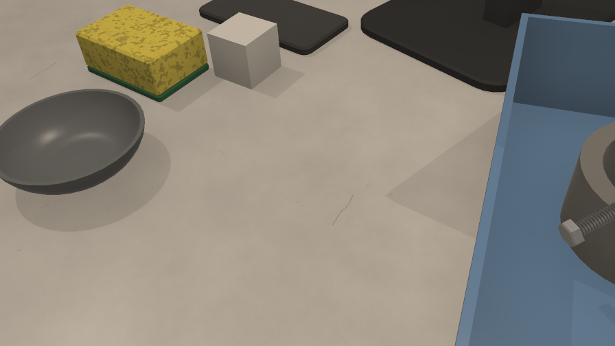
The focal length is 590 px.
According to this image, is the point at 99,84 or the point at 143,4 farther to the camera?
the point at 143,4

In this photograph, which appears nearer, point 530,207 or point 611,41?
point 530,207

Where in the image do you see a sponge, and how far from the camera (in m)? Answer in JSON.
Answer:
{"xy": [143, 51], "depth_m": 0.470}

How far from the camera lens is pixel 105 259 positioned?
0.363m

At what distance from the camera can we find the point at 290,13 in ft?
1.873

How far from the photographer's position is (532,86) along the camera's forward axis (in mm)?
439

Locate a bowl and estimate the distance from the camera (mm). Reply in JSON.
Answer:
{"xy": [70, 141], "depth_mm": 448}

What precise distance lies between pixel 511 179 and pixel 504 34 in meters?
0.181

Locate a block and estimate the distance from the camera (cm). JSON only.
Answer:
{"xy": [245, 49], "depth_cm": 46.7}

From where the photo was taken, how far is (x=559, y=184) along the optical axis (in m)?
0.385

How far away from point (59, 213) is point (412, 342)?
248mm

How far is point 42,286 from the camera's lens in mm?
351

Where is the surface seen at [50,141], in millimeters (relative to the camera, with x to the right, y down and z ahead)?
(-195, -24, 444)

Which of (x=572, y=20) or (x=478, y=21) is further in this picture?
(x=478, y=21)

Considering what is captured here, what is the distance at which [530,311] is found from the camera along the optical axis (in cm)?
31.6

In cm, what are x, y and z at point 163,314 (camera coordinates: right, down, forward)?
(-8.1, 8.0, 33.1)

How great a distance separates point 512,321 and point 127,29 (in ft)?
1.249

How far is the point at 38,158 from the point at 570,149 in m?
0.382

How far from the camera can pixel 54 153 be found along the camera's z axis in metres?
0.438

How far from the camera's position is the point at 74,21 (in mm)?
602

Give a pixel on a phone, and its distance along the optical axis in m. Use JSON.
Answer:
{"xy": [291, 19], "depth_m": 0.562}
